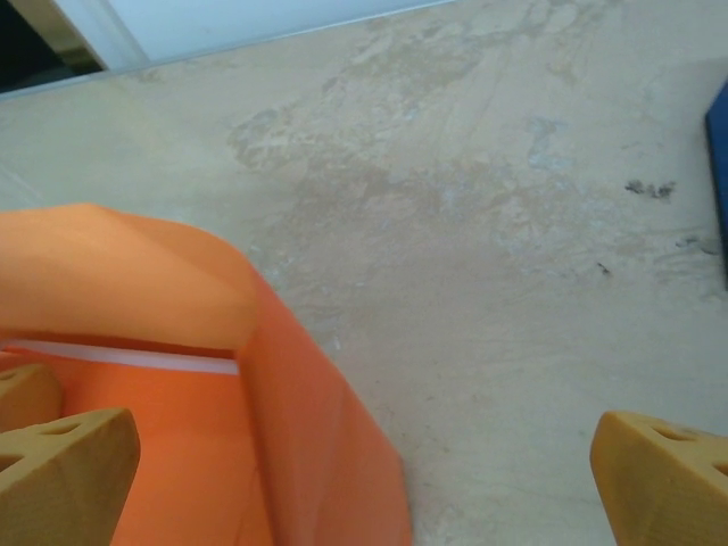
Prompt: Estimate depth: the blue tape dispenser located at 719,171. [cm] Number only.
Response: 29.7

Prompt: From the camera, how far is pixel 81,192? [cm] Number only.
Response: 44.7

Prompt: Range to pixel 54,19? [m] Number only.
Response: 0.566

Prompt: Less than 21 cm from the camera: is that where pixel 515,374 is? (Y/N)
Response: N

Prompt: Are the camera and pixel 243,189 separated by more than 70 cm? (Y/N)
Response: N

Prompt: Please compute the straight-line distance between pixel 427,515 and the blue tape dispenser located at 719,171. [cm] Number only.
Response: 29.1

